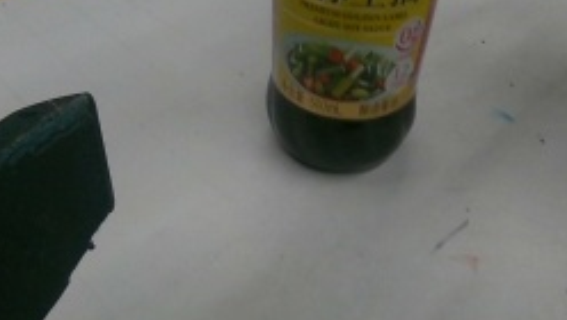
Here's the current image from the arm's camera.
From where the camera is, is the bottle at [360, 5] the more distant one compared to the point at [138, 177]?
nope
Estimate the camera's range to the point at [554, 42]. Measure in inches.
Estimated at 11.6 inches.
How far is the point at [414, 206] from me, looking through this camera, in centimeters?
Estimated at 20.3 centimeters.
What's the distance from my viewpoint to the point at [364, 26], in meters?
0.158 meters from the camera.
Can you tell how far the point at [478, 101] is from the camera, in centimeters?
Depth: 25.2 centimeters.
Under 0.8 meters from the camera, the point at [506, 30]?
yep
